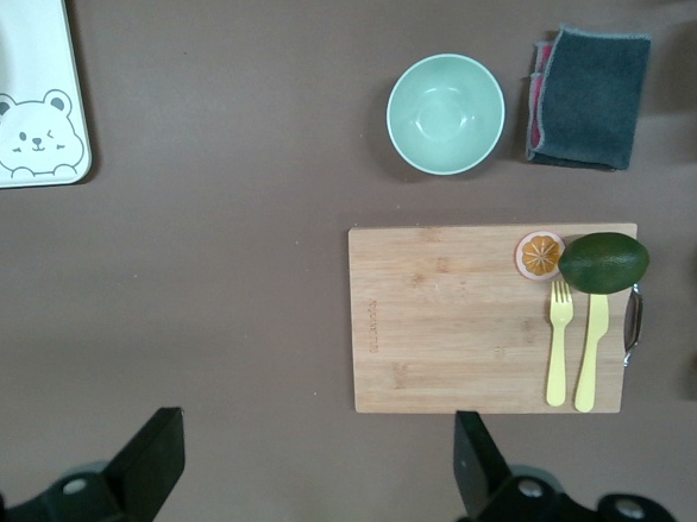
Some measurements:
- the spot at (x=667, y=293) depth from viewpoint: 0.541 m
- distance camera to the spot at (x=441, y=461): 0.615 m
- the spot at (x=383, y=448) camera range: 0.618 m
